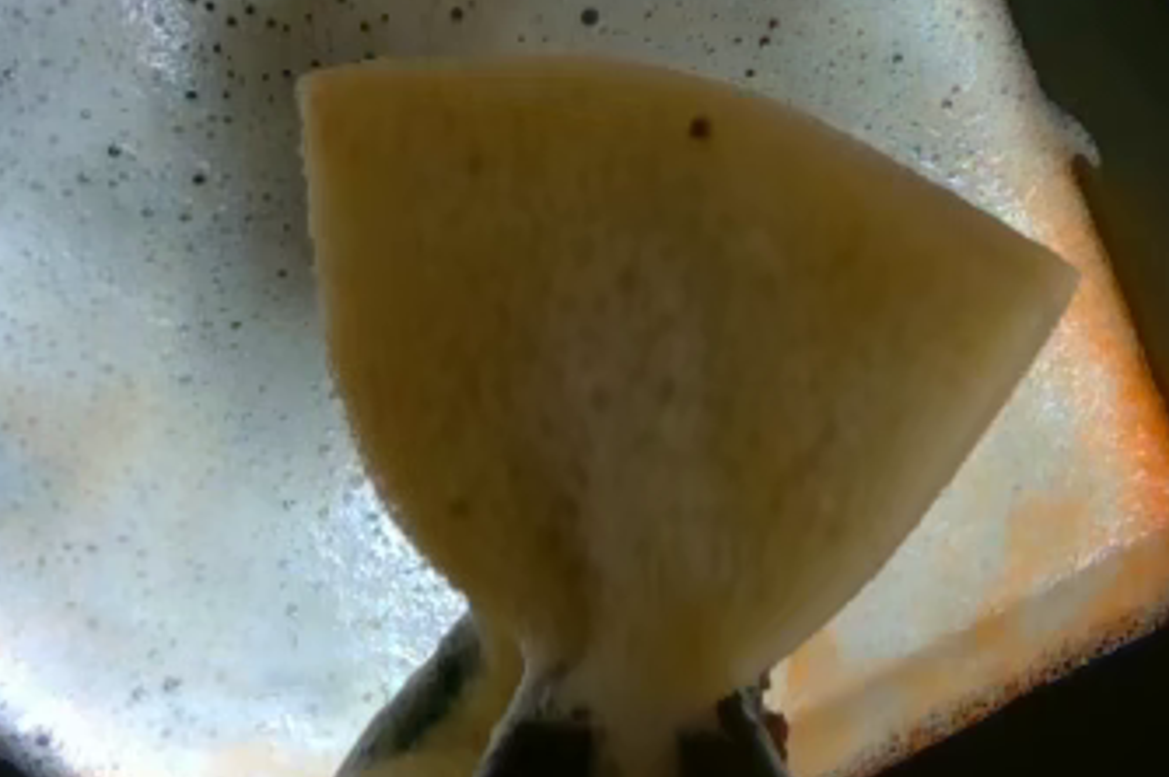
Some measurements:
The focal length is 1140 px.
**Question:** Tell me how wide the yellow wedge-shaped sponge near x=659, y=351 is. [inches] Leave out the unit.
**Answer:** 2

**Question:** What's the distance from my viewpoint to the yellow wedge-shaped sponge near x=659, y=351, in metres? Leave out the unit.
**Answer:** 0.08

